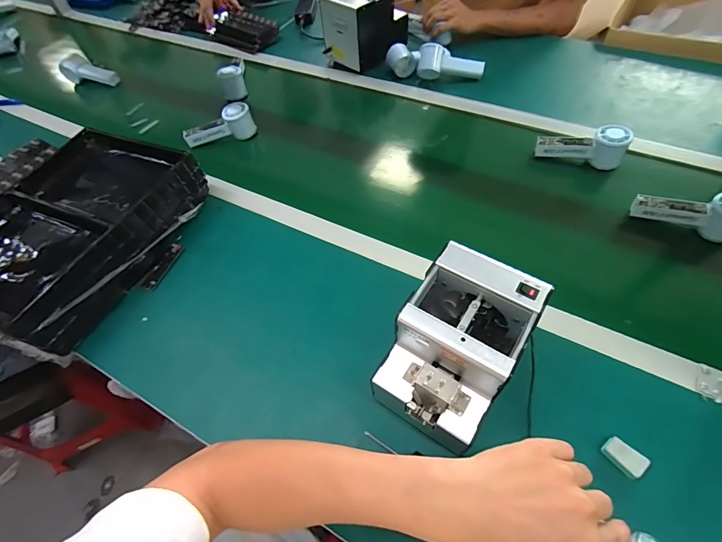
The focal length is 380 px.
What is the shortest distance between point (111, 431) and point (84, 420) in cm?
23.4

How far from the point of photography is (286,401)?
506 mm

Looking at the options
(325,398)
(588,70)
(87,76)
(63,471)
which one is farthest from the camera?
(63,471)

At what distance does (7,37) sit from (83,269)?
1.08 metres

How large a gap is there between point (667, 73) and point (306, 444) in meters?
1.07

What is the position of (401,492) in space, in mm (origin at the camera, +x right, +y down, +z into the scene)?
(30, 166, 282)

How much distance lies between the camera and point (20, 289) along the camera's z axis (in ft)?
1.91

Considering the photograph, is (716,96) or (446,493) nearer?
(446,493)

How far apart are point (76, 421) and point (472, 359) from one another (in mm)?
1455

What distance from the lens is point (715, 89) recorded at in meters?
0.80

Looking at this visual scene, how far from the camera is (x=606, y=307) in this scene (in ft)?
3.19

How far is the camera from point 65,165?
0.70 metres

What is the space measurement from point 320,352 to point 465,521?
305 millimetres

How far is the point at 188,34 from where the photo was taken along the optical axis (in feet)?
3.66

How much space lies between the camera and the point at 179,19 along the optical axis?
3.675 feet

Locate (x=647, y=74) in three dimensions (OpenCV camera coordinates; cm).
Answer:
(64.3, -44.1, 84.2)

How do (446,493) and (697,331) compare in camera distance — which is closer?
(446,493)

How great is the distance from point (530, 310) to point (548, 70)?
2.618ft

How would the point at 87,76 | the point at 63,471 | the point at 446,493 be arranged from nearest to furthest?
the point at 446,493, the point at 87,76, the point at 63,471

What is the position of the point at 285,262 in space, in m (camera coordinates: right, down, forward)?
(-0.127, -0.014, 0.625)

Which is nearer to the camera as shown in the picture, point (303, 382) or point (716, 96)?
point (303, 382)

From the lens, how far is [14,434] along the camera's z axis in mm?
1154

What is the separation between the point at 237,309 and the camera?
0.58 meters
